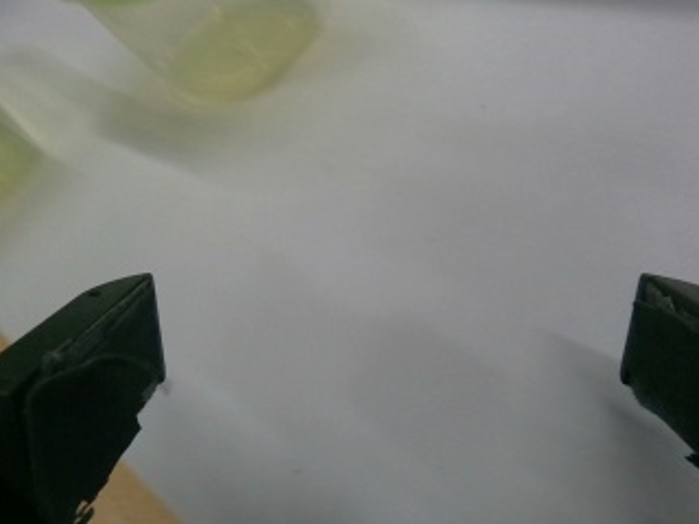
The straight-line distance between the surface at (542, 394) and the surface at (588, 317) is 0.023 m.
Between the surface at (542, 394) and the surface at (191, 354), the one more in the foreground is the surface at (542, 394).
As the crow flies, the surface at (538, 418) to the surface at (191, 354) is 0.101 m.
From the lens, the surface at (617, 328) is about 0.116 m away.
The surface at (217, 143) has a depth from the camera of 0.192 m.
